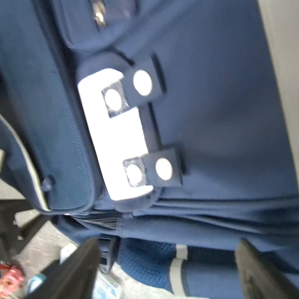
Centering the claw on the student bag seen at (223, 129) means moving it 4 centimetres right and 5 centimetres up.
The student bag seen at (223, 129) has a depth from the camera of 11 centimetres.
